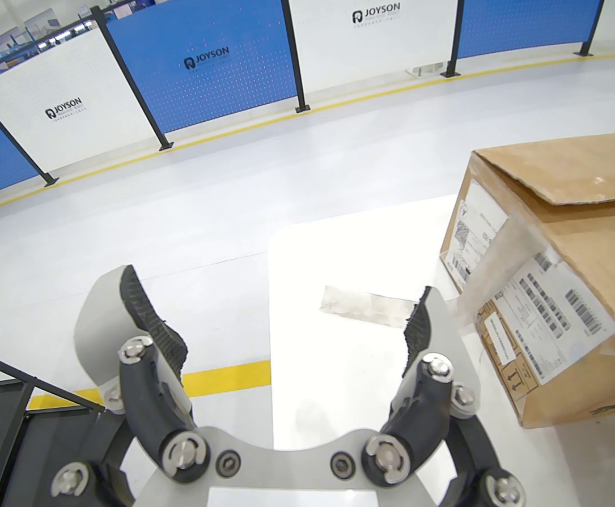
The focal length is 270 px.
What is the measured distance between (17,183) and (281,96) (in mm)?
3104

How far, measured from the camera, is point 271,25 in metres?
2.29

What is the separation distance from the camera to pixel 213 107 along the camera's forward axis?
2613 mm

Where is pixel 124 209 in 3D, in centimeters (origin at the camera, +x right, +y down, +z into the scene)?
(-138.8, -34.3, 195.2)

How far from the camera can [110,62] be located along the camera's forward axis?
218.9cm

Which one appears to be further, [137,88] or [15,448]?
[137,88]

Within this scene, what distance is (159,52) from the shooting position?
88.07 inches

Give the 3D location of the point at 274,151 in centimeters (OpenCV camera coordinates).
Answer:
(-26.4, -81.5, 222.1)

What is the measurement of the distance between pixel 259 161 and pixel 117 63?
1562 millimetres

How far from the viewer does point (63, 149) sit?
253.9cm

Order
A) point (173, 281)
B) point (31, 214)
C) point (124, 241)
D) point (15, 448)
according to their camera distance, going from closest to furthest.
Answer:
point (15, 448)
point (173, 281)
point (124, 241)
point (31, 214)

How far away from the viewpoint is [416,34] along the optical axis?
2.50 m

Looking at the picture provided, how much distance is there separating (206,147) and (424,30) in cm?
218.2

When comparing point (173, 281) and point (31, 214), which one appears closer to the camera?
point (173, 281)

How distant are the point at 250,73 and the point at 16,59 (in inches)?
79.90

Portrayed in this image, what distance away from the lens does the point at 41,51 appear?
201.3cm

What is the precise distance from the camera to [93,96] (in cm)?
232.3
